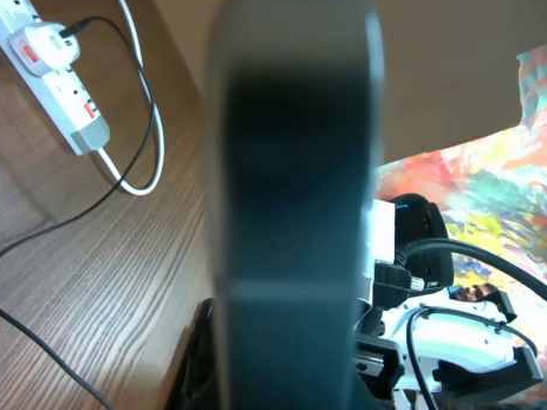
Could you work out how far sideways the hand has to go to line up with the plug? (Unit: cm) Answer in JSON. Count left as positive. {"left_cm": 25.9}
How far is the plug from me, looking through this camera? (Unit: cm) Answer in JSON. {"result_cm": 40.4}
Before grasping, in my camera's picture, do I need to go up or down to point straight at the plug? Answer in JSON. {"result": "up"}
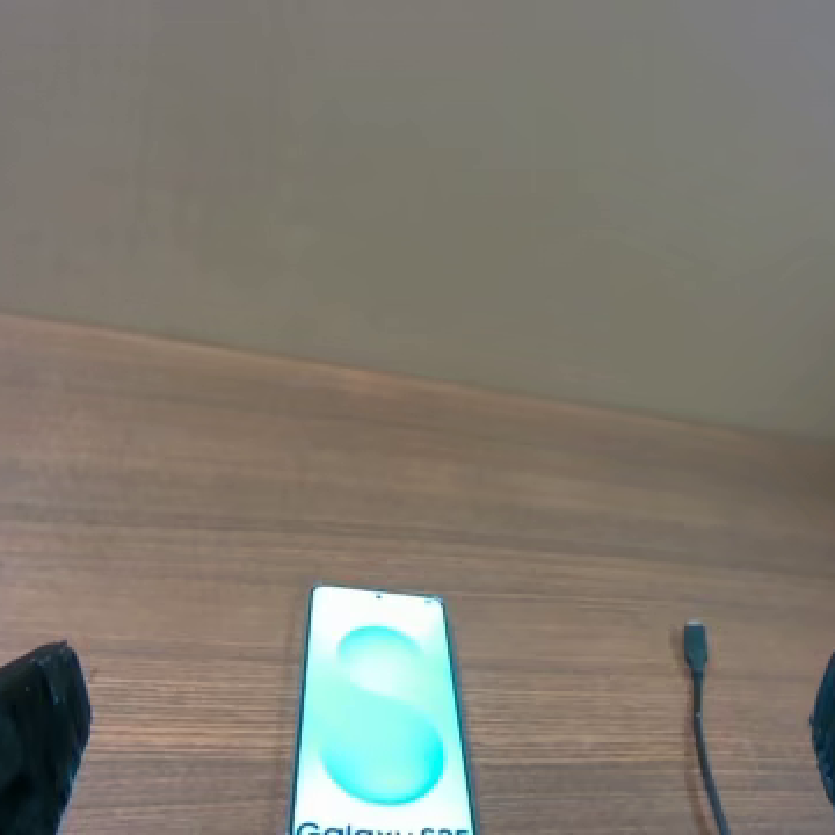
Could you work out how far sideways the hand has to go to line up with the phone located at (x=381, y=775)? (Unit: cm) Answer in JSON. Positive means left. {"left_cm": 3.1}
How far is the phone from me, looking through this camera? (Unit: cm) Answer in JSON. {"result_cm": 28.8}
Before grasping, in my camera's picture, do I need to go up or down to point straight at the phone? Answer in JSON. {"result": "down"}
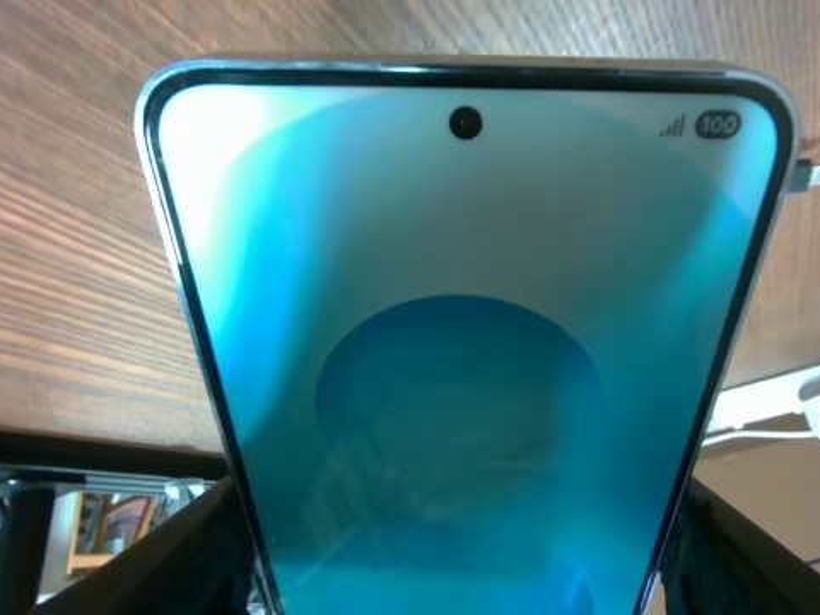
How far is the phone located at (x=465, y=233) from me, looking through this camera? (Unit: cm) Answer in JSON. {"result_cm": 6.7}
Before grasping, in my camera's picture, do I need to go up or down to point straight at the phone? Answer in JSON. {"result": "up"}
